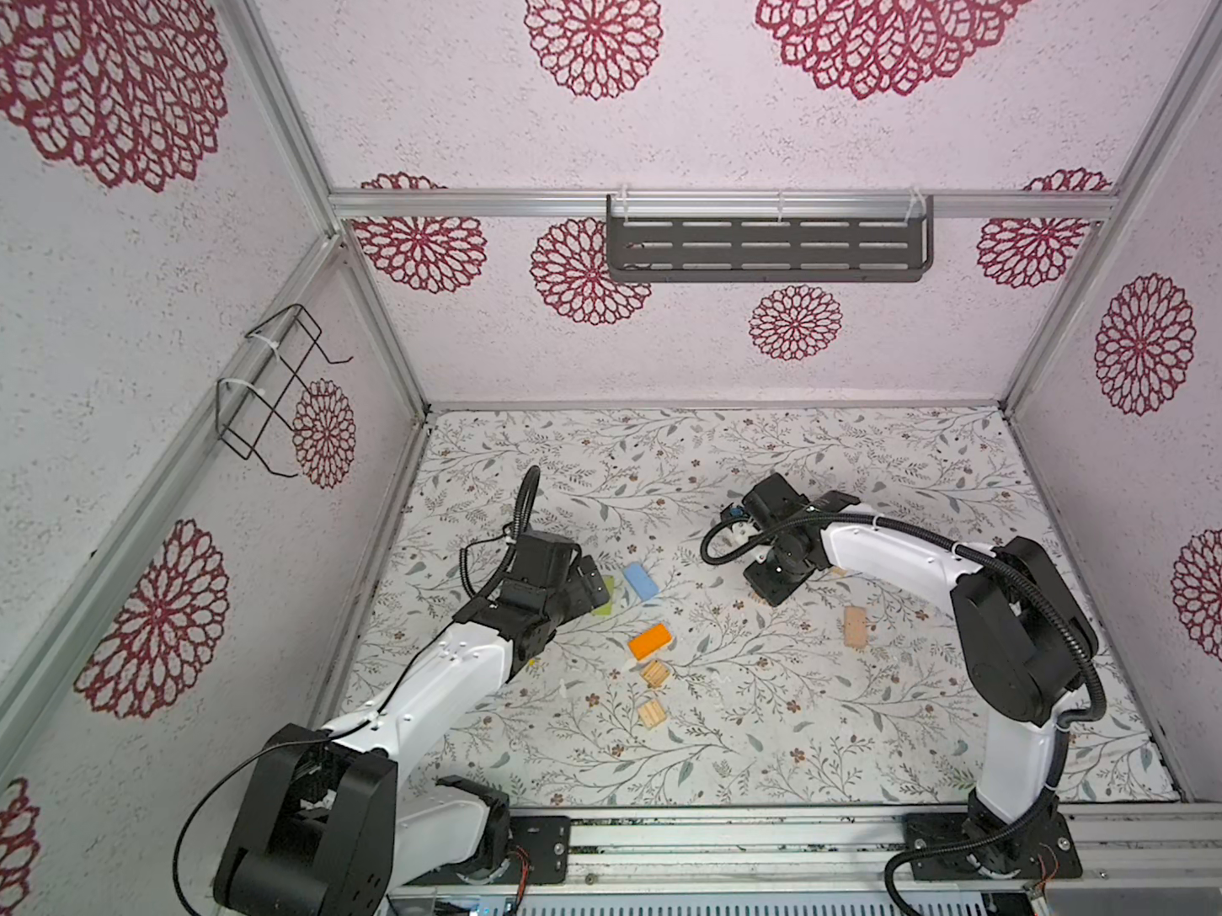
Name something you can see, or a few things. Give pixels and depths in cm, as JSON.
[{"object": "natural wood block", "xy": [655, 673], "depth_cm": 88.4}, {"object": "orange wood block", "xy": [643, 645], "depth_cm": 92.2}, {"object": "long natural wood block", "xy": [855, 616], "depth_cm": 94.8}, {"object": "grooved natural block", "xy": [652, 713], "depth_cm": 85.1}, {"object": "blue wood block", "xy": [643, 583], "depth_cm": 98.3}]
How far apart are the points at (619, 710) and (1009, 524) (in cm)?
71.5
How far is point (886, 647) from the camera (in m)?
0.927
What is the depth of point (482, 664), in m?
0.571
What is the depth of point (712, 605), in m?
0.967
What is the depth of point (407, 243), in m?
1.013
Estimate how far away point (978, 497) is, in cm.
110.2
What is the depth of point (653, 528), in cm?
105.8
